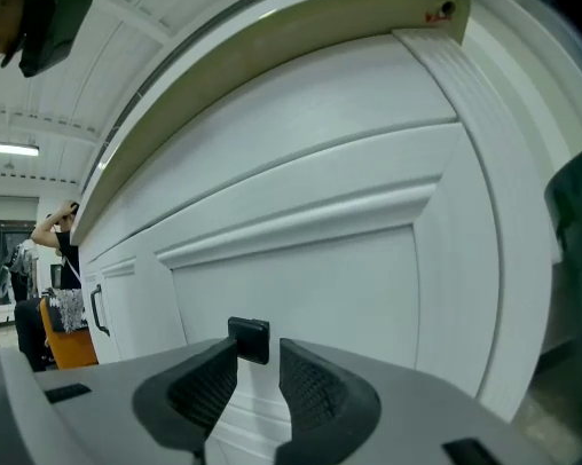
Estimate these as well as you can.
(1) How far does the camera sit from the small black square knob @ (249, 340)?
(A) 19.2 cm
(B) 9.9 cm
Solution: (B) 9.9 cm
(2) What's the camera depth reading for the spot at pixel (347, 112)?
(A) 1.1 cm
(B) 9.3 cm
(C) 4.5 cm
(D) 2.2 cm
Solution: (B) 9.3 cm
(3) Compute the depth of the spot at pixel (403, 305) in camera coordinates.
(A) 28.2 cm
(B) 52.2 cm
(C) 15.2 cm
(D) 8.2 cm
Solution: (D) 8.2 cm
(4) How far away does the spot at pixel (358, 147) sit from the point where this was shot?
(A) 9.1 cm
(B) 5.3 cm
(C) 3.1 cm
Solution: (A) 9.1 cm
